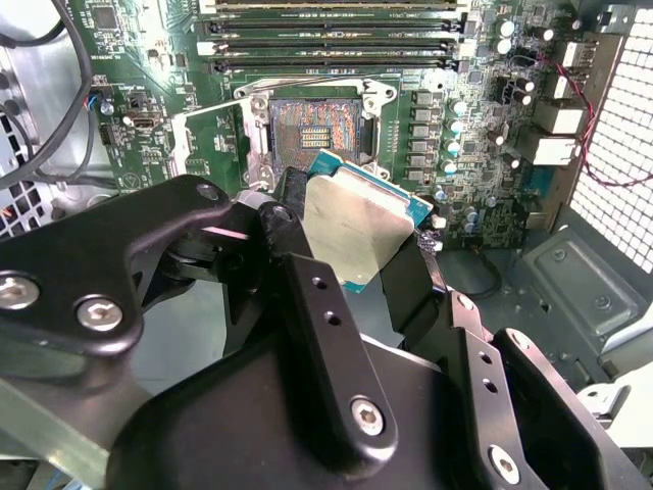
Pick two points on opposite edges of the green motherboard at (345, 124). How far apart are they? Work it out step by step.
Real size: about 28.3 cm
Edges: (100, 124), (528, 124)
Size in the image = 528 - 100 = 428 px
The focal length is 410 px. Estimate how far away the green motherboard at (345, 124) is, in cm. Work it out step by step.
Depth = focal length * real size / size in the image = 410 * 28.3 / 428 = 27.1 cm
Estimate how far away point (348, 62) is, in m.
0.245
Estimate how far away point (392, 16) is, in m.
0.232
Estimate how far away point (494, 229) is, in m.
0.311
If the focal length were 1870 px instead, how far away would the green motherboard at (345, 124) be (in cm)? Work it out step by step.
Depth = focal length * real size / size in the image = 1870 * 28.3 / 428 = 123.6 cm
